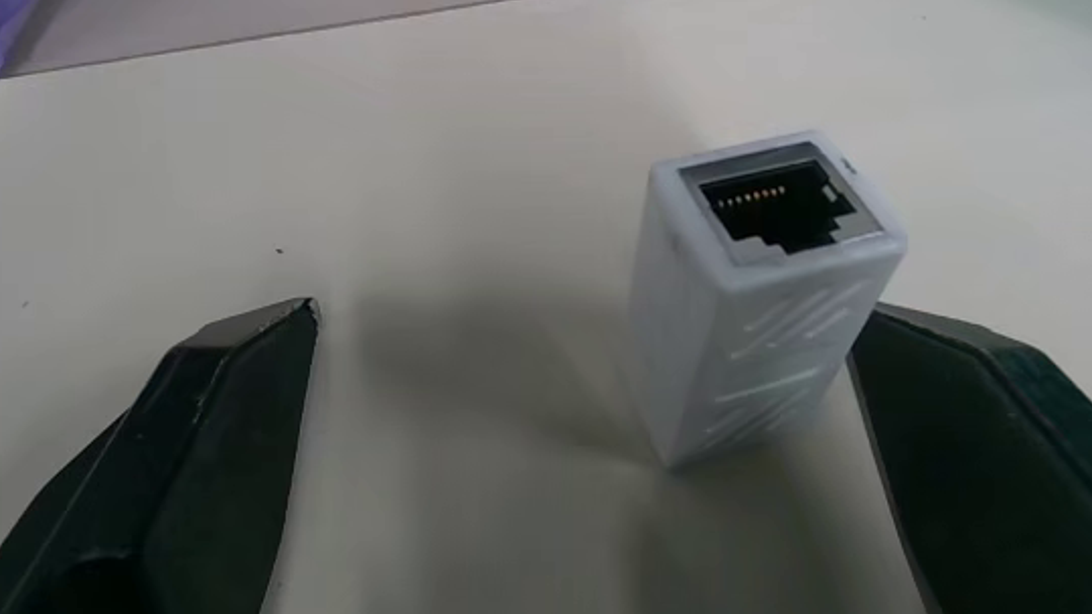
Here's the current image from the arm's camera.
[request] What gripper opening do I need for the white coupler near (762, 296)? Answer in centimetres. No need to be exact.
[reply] 3
